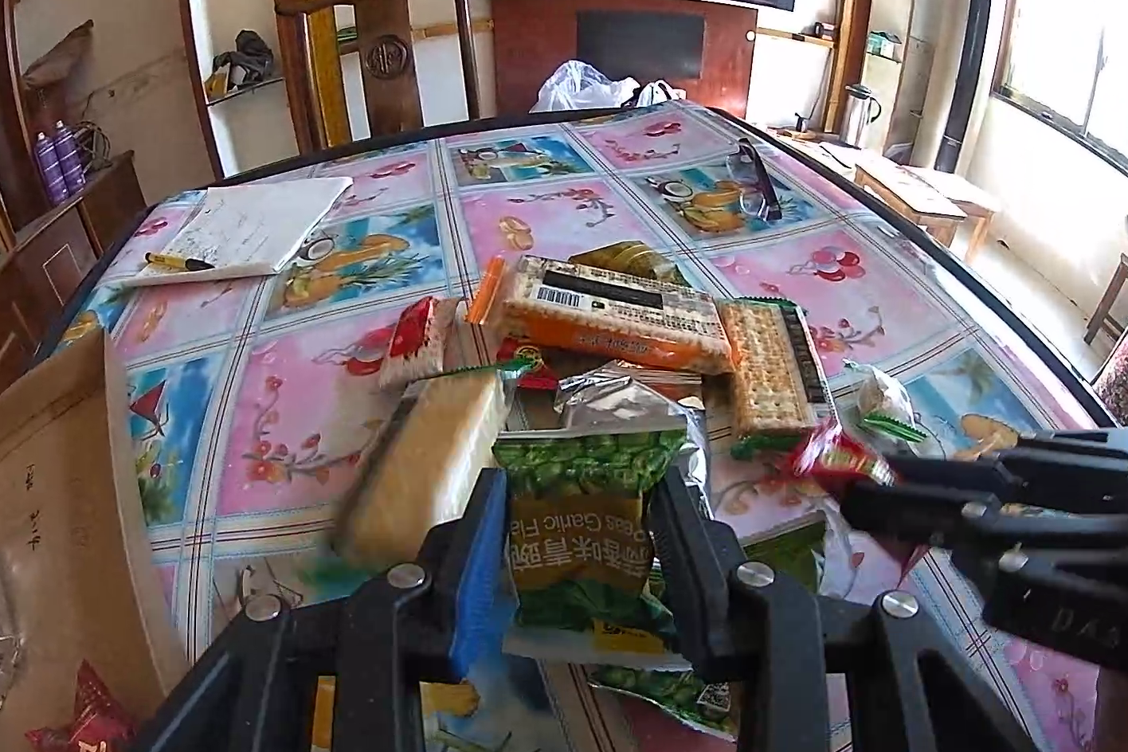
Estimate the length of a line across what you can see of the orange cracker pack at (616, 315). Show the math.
Real size: about 11.8 cm
Endpoints: (480, 289), (727, 337)
Size in pixels = sqrt((727 - 480)^2 + (337 - 289)^2) = 252 px
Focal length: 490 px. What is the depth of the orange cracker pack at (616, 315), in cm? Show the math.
Distance from the camera = focal length * real size / size in pixels = 490 * 11.8 / 252 = 22.9 cm
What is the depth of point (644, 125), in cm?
53.2
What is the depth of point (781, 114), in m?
1.927
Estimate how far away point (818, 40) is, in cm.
169.8
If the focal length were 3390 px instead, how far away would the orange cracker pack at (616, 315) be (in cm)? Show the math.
Distance from the camera = focal length * real size / size in pixels = 3390 * 11.8 / 252 = 158.7 cm
